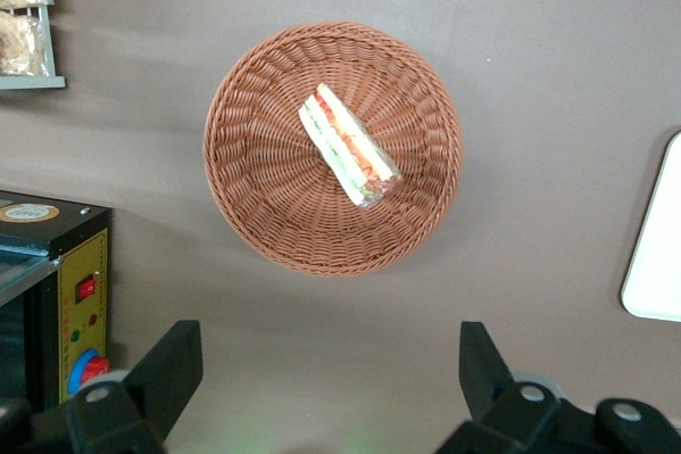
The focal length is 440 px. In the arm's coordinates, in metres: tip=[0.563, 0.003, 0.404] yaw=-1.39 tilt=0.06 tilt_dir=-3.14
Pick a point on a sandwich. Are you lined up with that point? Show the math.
Sandwich: at (349, 146)
Where the gripper would land: (355, 175)
Offset right in the picture ≈ -0.007 m
Offset up in the picture ≈ 0.027 m
Picture right, in the arm's axes = (cos(yaw), sin(yaw)) = (cos(-1.39), sin(-1.39)) = (0.180, -0.984)
Picture up, in the arm's axes = (-sin(yaw), cos(yaw)) = (0.984, 0.180)
Move = offset right * picture right + offset up * picture up = -0.007 * (0.180, -0.984) + 0.027 * (0.984, 0.180) = (0.025, 0.012) m
Goal = tip + move = (0.563, 0.003) + (0.025, 0.012) = (0.588, 0.015) m
Length of the move = sqrt(0.025^2 + 0.012^2) = 0.028 m
Lined up (within 0.02 m)? 0.028 >= 0.02, so no
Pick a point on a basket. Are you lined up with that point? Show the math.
Basket: at (267, 192)
Where the gripper would land: (355, 175)
Offset right in the picture ≈ -0.115 m
Offset up in the picture ≈ -0.043 m
Picture right, in the arm's axes = (cos(yaw), sin(yaw)) = (cos(-1.39), sin(-1.39)) = (0.180, -0.984)
Picture up, in the arm's axes = (-sin(yaw), cos(yaw)) = (0.984, 0.180)
Move = offset right * picture right + offset up * picture up = -0.115 * (0.180, -0.984) + (-0.043) * (0.984, 0.180) = (-0.063, 0.105) m
Goal = tip + move = (0.563, 0.003) + (-0.063, 0.105) = (0.500, 0.108) m
Length of the move = sqrt((-0.063)^2 + 0.105^2) = 0.122 m
Lined up (within 0.02 m)? 0.122 >= 0.02, so no
